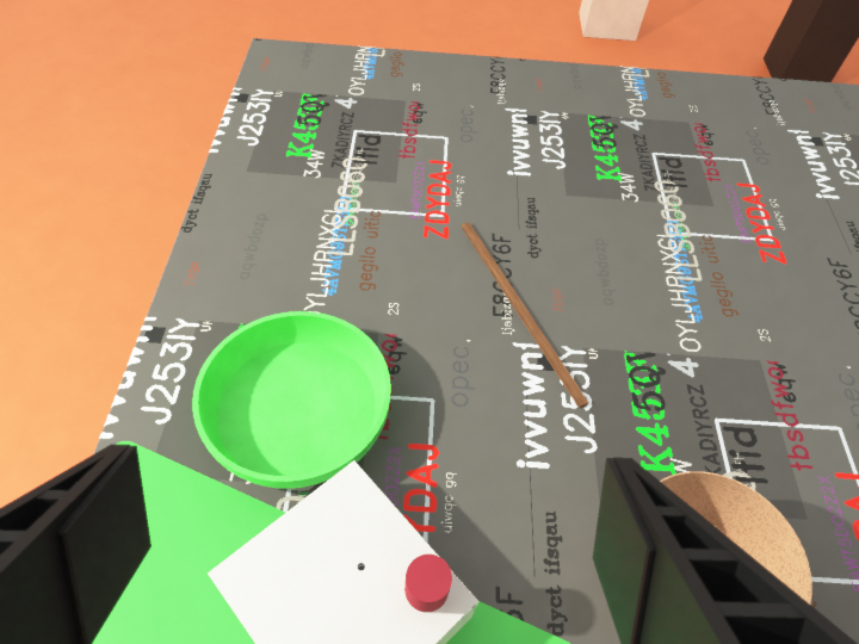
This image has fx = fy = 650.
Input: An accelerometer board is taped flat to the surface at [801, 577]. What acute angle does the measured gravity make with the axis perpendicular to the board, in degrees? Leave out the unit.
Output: 87
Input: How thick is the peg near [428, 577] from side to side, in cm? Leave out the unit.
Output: 2.7
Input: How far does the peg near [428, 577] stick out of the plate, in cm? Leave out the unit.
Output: 2.6
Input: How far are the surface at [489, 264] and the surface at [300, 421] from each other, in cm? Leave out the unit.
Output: 23.5
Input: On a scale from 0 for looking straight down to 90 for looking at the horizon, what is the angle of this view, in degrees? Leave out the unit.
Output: 36
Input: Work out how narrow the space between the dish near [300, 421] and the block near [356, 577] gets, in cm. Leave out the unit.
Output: 0.7
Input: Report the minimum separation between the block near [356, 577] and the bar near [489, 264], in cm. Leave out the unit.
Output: 18.0
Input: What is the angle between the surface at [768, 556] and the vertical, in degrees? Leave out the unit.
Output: 10
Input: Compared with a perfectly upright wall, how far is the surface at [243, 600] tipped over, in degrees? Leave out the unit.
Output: 90
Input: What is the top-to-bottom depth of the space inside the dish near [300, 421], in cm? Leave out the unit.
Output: 2.8
